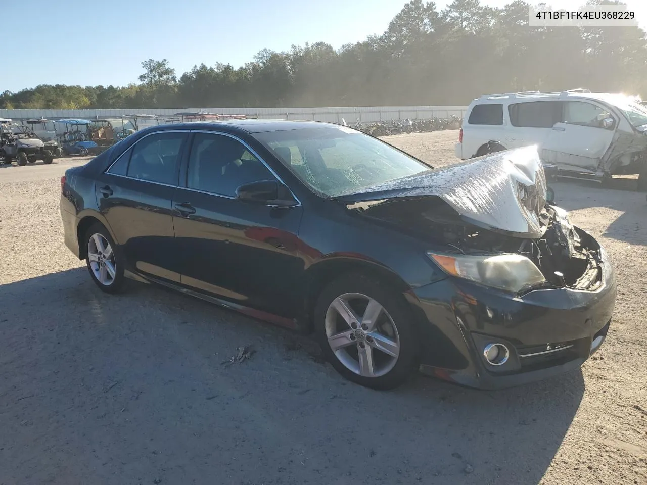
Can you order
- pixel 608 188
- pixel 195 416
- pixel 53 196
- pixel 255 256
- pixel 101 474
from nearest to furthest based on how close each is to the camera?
pixel 101 474
pixel 195 416
pixel 255 256
pixel 608 188
pixel 53 196

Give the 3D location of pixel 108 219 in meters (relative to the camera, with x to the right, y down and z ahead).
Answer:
(-1.99, -0.21, 4.70)

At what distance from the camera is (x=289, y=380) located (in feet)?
10.8

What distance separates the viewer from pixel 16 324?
14.3 ft

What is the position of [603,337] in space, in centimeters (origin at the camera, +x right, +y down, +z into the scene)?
(171, 58, 309)

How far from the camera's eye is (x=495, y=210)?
2877mm

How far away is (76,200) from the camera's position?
5059 mm

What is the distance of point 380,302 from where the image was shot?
294 cm

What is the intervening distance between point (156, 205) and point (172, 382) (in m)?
1.56

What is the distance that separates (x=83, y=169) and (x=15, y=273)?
176 cm

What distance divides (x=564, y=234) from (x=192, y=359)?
2.78 meters

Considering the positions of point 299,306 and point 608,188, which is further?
point 608,188

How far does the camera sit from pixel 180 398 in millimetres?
3133

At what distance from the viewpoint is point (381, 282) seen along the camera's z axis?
2.96 metres

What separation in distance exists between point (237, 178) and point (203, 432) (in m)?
1.81

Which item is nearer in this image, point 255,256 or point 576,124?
point 255,256

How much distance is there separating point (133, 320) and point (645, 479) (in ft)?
12.3

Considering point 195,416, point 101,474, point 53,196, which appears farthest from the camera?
point 53,196

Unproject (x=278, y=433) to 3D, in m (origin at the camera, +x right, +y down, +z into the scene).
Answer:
(-0.24, 1.04, 2.76)

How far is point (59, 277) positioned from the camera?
5.65 m

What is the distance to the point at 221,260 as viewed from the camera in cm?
375

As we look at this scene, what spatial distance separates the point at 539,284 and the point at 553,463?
92 centimetres

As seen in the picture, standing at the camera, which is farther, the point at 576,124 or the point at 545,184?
the point at 576,124
